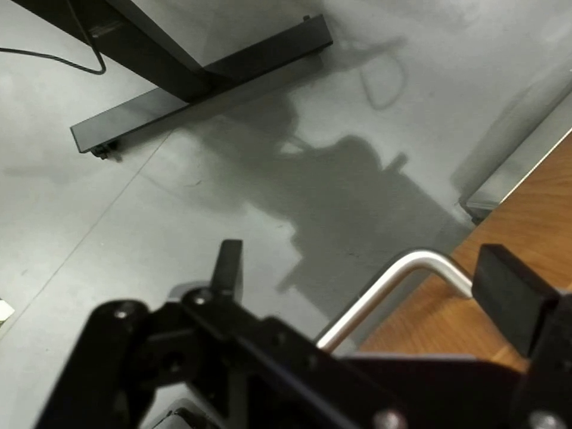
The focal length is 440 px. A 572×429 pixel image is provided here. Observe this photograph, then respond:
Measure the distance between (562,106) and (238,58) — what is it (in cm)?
63.5

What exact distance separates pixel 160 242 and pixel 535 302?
3.312ft

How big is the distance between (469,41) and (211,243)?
725mm

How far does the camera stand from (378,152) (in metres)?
0.977

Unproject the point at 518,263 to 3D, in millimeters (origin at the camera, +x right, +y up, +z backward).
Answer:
(76, -16, -144)

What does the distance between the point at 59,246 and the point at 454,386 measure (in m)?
1.168

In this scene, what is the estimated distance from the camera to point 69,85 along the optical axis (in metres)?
1.057

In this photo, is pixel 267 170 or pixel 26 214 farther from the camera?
pixel 26 214

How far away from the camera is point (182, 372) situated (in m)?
0.113

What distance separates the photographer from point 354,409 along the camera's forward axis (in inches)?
2.82

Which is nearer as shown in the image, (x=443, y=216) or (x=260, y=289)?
(x=443, y=216)

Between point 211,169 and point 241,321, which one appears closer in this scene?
point 241,321

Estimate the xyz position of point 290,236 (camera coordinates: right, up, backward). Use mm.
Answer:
(10, -51, -1024)

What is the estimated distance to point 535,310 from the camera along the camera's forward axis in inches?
5.06

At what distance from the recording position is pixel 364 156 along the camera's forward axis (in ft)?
3.225

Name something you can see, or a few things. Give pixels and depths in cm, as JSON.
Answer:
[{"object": "smooth grey floor", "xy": [186, 232], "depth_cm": 105.4}]

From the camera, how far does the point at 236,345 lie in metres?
0.092

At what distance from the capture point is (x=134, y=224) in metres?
1.067
